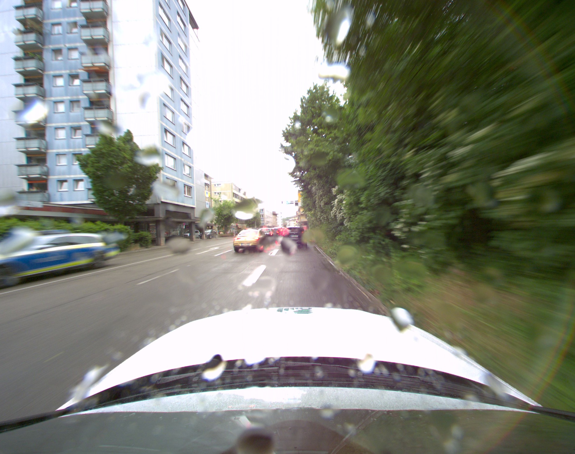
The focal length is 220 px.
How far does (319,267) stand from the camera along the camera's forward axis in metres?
8.19

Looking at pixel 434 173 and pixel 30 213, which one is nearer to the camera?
pixel 434 173

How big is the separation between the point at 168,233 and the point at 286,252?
966 inches

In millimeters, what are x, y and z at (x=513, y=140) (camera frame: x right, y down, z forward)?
(2141, -815, 2078)

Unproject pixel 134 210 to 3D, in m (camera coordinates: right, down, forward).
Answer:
(-14.08, -1.35, 19.30)

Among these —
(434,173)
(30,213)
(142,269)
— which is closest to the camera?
(434,173)

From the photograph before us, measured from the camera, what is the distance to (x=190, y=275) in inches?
279

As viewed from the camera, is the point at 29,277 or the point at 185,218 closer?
the point at 29,277

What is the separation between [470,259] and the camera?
11.2 feet

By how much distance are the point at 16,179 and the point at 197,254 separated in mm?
27205

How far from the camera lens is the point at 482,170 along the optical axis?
2.36m

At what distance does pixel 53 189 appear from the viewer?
75.2 ft

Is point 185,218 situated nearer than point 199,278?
No

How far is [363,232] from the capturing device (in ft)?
20.6

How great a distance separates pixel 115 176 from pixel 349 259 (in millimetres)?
19207

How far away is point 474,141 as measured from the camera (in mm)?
1930

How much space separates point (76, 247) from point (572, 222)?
1200cm

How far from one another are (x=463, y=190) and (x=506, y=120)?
3.86 ft

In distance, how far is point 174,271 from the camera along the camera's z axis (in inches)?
300

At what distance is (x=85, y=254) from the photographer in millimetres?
8304

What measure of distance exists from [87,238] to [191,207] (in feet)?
73.6

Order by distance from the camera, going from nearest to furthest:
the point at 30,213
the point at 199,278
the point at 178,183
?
1. the point at 199,278
2. the point at 30,213
3. the point at 178,183

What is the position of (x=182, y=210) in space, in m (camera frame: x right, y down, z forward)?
(-13.80, -1.87, 27.29)
